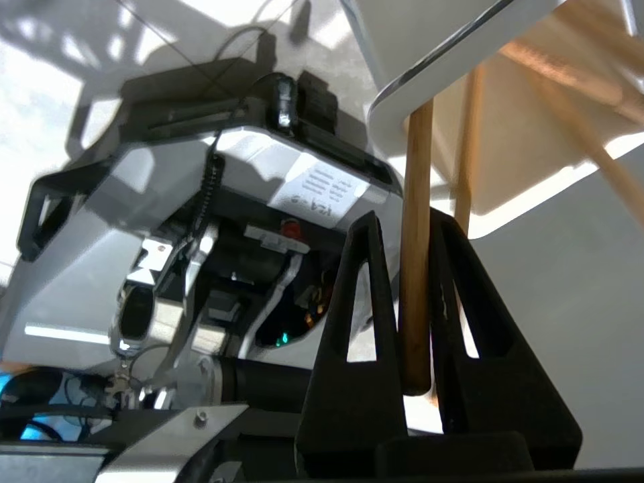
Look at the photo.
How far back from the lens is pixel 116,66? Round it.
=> about 71 cm
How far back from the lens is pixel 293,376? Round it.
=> about 52 cm
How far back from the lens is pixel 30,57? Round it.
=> about 70 cm
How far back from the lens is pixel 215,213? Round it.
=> about 61 cm
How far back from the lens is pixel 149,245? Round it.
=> about 64 cm
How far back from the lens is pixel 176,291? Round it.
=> about 71 cm
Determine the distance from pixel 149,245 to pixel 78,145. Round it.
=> about 30 cm
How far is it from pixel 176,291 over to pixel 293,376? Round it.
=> about 29 cm
